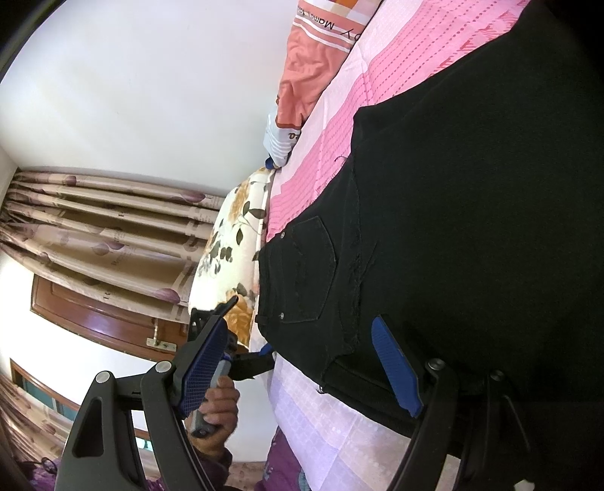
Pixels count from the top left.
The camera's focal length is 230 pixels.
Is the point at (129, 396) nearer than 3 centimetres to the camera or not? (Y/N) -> N
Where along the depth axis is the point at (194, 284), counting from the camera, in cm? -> Estimated at 90.0 centimetres.
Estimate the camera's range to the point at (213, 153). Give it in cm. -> Its depth is about 89.3 centimetres.
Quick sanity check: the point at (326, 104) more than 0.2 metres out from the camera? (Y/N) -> Y
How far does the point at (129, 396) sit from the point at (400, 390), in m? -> Just about 0.100 metres.
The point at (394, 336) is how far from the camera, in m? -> 0.090 metres, roughly.
